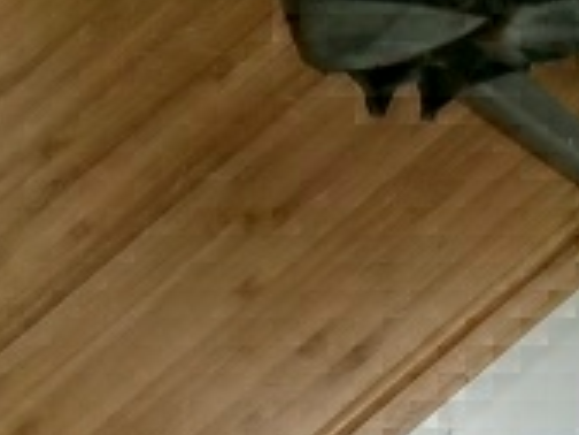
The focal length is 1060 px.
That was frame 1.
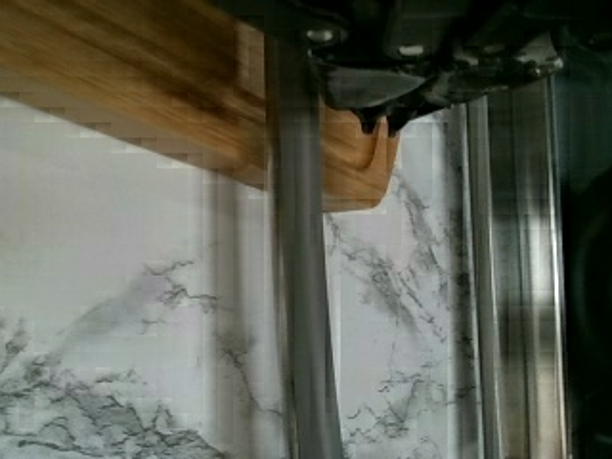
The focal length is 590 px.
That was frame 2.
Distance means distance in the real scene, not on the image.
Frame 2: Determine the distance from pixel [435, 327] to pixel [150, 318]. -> 18.0 cm
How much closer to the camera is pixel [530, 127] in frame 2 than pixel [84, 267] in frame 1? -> 12.7 cm
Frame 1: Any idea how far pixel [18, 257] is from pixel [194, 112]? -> 9.8 cm
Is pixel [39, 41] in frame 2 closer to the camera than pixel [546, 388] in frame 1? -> yes
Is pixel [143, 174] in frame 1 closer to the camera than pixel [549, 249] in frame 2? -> no
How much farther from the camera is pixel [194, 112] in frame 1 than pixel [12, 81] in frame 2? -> 31.3 cm
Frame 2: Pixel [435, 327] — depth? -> 32.0 cm
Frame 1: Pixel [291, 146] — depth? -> 45.5 cm
